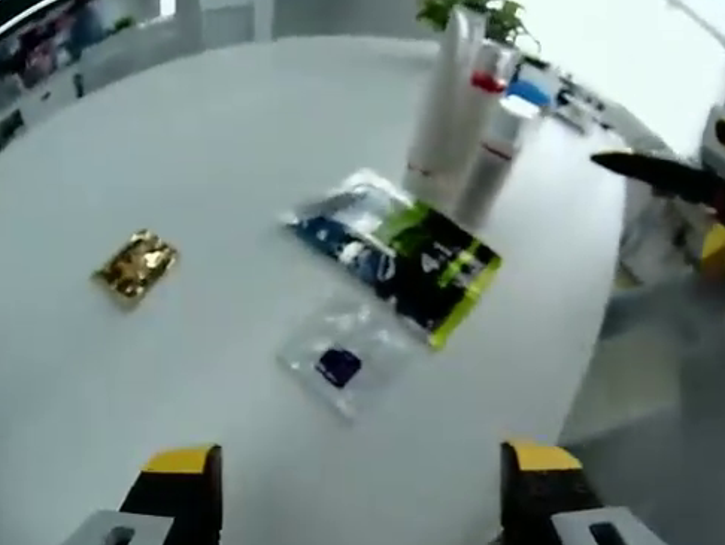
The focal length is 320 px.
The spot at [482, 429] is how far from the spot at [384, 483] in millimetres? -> around 71 mm
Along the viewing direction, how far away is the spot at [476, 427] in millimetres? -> around 170 mm
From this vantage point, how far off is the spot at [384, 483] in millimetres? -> around 143 mm
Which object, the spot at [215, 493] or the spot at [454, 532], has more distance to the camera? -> the spot at [454, 532]
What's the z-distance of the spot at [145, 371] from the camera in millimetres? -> around 157 mm
